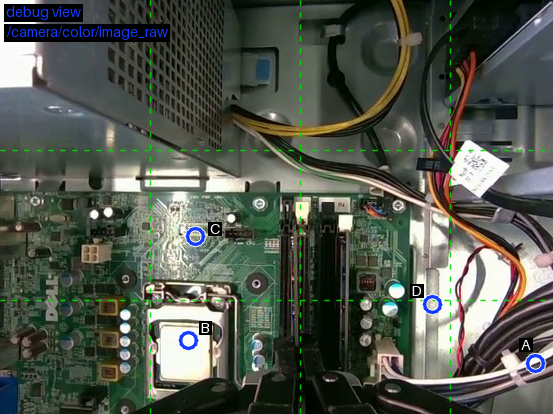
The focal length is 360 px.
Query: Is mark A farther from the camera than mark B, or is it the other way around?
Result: mark B
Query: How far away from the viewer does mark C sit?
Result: 19.7 cm
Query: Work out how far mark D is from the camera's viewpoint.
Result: 19.5 cm
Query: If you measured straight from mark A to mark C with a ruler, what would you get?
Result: 15.7 cm
